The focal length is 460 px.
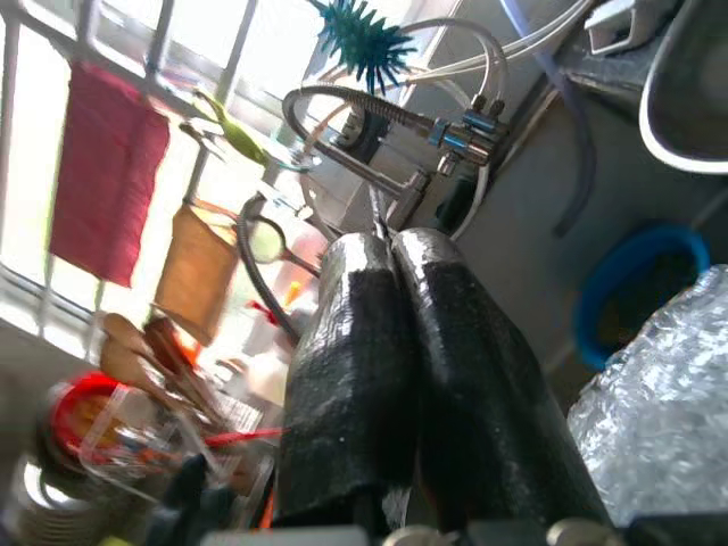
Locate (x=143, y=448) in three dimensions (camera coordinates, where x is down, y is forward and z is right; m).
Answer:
(0.294, 0.718, -0.350)

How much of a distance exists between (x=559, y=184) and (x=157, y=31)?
0.559 meters

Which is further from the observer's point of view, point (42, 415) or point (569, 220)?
point (42, 415)

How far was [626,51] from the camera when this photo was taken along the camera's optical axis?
32.6 cm

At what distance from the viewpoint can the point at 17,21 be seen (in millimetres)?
640

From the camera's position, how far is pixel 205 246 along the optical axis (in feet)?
2.433

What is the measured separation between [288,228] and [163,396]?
366 millimetres

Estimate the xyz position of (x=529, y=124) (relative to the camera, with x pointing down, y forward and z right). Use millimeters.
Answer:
(-158, 505, 188)

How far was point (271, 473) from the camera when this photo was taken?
837mm

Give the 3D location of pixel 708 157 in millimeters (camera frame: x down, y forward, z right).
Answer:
(-37, 154, 120)

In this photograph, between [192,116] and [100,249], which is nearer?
[192,116]

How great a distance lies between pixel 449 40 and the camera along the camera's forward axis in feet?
1.761

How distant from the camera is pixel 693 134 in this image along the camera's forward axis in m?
0.172

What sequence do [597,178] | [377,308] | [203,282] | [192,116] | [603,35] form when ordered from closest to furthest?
[377,308]
[603,35]
[597,178]
[192,116]
[203,282]

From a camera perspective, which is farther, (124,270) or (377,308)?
(124,270)

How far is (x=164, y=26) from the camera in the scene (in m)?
0.605

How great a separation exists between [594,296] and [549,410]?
21.65 inches

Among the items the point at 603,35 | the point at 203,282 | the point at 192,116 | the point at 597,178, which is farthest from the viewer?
the point at 203,282

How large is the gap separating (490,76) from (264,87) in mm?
384

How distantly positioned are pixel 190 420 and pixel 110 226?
359mm

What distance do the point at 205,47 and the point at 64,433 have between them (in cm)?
64.3

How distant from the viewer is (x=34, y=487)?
764 millimetres

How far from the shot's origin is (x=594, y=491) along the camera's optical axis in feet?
0.199
